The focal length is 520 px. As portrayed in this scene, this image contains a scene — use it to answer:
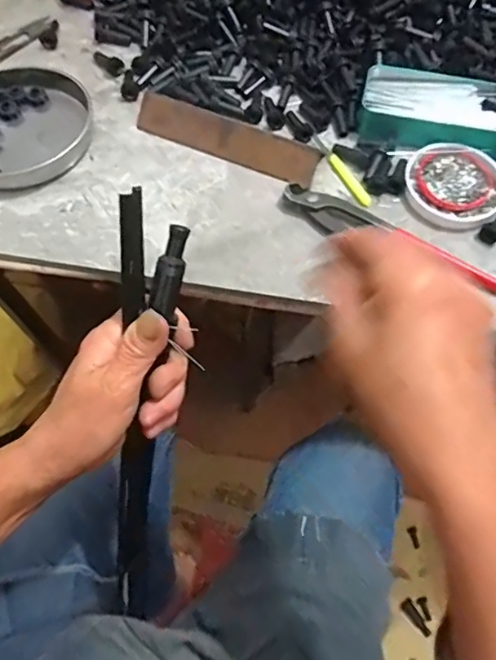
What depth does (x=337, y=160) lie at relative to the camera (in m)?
0.48

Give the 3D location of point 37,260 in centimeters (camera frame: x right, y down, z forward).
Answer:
(-18.2, -6.1, 45.4)

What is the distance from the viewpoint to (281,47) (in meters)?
0.55

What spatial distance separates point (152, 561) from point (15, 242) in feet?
1.36

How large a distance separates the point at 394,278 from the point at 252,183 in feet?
0.92

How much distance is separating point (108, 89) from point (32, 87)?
0.250 ft

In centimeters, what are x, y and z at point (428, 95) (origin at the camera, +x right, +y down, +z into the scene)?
(18.1, -23.5, 49.5)

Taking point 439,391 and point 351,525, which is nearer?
point 439,391

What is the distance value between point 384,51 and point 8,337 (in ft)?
2.52

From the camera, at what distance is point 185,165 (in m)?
0.49

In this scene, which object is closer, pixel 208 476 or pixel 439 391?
pixel 439 391

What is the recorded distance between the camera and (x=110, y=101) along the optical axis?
0.53 m

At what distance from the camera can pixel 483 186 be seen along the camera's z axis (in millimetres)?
469

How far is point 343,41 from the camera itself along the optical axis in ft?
1.78

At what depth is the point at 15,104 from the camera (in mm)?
520

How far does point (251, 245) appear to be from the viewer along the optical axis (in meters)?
0.45

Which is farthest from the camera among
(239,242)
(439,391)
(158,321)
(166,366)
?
(239,242)

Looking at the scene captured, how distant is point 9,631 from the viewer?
1.568 feet

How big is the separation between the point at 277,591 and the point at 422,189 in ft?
1.29

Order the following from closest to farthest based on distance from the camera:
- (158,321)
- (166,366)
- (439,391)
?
(439,391) → (158,321) → (166,366)

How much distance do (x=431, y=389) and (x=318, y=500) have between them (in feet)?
1.21

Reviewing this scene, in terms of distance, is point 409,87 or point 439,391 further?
point 409,87

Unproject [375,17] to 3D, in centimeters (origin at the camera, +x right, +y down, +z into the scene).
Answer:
(14.4, -35.4, 55.4)
